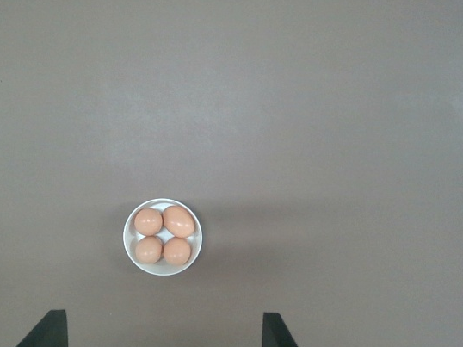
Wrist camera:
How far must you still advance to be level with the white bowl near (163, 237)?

About 36.1 cm.

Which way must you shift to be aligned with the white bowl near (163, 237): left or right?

The white bowl near (163, 237)? left.

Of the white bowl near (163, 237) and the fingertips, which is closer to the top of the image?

The white bowl near (163, 237) is nearer the top of the image than the fingertips.

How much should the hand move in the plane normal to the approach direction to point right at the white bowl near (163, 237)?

You'd move 2.8 cm left and 4.2 cm down.

